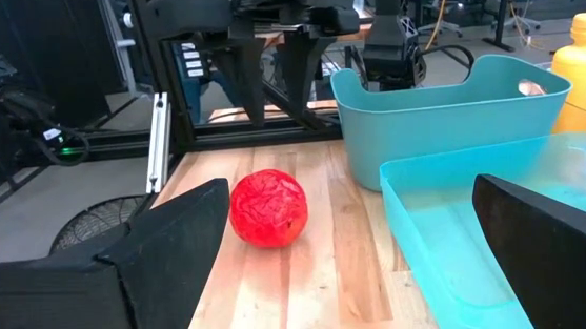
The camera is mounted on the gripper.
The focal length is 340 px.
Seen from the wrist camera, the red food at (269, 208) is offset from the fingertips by 6.4 cm to the left.
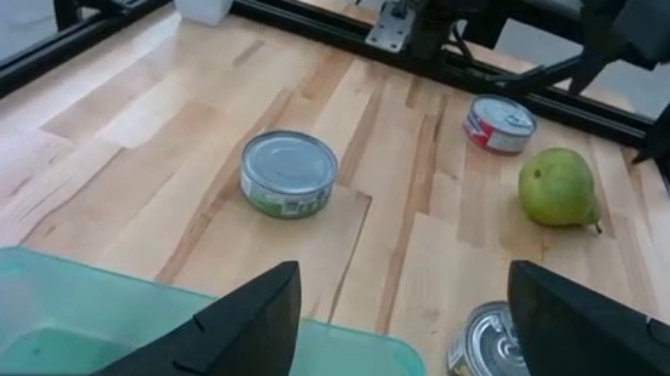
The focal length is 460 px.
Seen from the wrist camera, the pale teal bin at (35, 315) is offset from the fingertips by 21.5 cm to the left.
